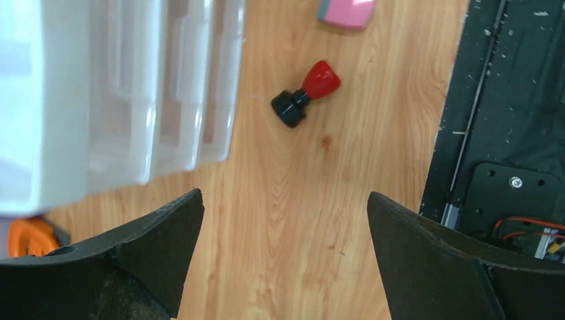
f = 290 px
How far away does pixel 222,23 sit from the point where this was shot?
Roughly 0.322 meters
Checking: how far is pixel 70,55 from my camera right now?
Roughly 0.173 meters
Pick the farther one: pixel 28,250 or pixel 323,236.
Pixel 28,250
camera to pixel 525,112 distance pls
Roughly 0.268 meters
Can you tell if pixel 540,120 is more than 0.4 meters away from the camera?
No
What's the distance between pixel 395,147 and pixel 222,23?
Roughly 0.236 meters
